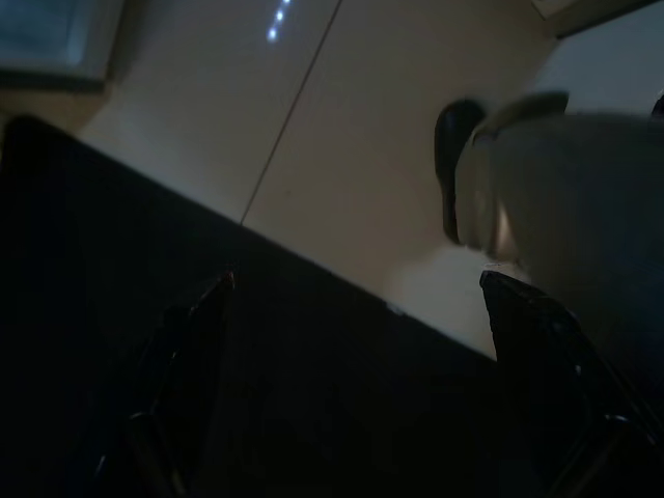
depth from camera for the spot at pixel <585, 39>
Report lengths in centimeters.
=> 48.0 cm
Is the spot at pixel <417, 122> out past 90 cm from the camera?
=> No
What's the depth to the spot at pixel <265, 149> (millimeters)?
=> 605 mm
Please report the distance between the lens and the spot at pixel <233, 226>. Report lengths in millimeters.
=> 627 mm
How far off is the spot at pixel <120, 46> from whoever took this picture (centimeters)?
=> 56.8 cm
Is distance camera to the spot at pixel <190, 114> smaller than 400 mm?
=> No
